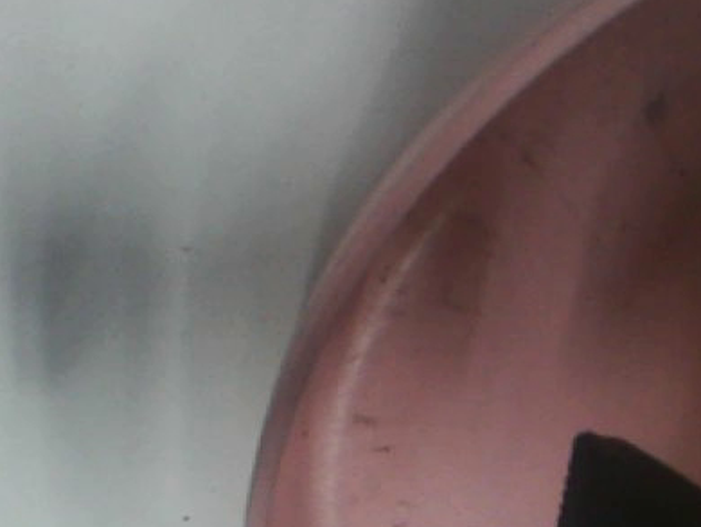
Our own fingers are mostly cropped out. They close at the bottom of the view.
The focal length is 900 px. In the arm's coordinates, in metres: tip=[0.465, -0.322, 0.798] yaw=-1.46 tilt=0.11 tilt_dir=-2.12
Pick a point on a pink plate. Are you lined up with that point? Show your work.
Pink plate: at (432, 468)
Spot straight below the gripper: (231, 366)
Error right in the picture ≈ 0.034 m
Error up in the picture ≈ -0.015 m
Picture right, in the arm's axes = (cos(yaw), sin(yaw)) = (cos(-1.46), sin(-1.46)) = (0.111, -0.994)
Picture up, in the arm's axes = (-sin(yaw), cos(yaw)) = (0.994, 0.111)
Move = error right × picture right + error up × picture up = 0.034 × (0.111, -0.994) + (-0.015) × (0.994, 0.111) = (-0.011, -0.035) m
Target = tip + move = (0.465, -0.322) + (-0.011, -0.035) = (0.454, -0.357) m
Distance to move = √((-0.011)² + (-0.035)²) = 0.037 m
Lined up (within 0.02 m)? 0.037 ≥ 0.02, so no
